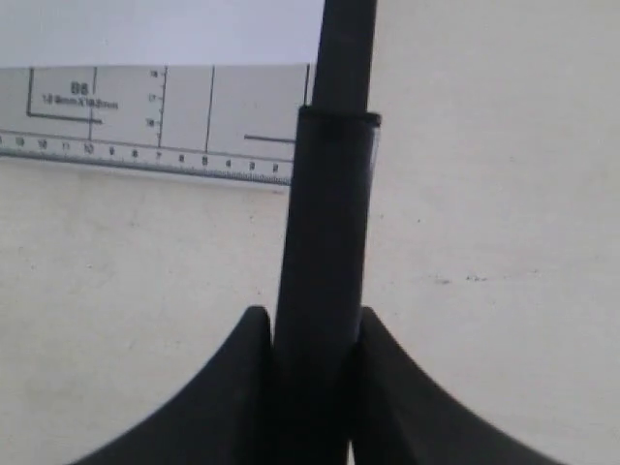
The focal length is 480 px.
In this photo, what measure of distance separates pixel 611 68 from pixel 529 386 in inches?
6.22

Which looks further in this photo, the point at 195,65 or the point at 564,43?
the point at 564,43

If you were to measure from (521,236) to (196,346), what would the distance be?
0.17 meters

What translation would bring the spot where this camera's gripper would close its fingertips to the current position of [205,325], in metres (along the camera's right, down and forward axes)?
(-0.052, 0.027, 0.126)

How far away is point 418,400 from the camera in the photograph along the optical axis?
7.4 cm

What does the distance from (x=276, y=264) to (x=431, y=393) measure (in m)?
0.17

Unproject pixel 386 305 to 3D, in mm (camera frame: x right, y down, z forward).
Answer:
(39, 47, 240)

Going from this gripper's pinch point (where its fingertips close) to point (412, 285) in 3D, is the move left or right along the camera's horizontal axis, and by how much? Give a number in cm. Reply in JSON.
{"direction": "right", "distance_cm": 5.3}

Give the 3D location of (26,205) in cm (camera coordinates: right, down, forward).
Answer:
(-14.6, -0.3, 25.1)

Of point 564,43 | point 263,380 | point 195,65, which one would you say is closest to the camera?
point 263,380

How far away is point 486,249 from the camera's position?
23.6 centimetres

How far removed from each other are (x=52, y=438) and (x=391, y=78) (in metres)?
0.26

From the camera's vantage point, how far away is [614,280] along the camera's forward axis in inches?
9.15

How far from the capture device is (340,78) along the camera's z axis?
0.09 metres

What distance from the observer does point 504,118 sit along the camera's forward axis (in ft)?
0.77

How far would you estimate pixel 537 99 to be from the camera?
0.23m

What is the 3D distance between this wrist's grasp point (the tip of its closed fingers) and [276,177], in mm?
97

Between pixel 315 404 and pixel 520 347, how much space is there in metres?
0.19

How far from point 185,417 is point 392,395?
3.1 centimetres

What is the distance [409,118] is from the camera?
0.776 ft

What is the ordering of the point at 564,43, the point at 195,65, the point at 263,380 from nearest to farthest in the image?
the point at 263,380
the point at 195,65
the point at 564,43

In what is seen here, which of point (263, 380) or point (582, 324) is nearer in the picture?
point (263, 380)

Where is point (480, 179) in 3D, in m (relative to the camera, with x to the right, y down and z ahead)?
(0.084, -0.016, 0.235)

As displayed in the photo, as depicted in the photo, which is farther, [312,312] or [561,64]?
[561,64]

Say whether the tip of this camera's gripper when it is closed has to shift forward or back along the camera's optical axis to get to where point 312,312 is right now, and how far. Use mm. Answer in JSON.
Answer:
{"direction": "back", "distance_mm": 34}

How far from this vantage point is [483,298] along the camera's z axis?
237 mm

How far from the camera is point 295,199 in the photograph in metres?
0.09
